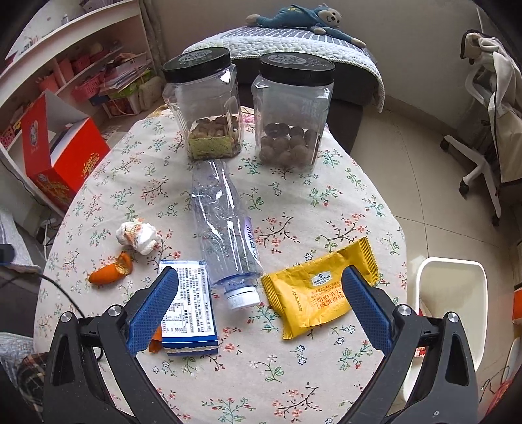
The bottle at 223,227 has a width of 57 mm.
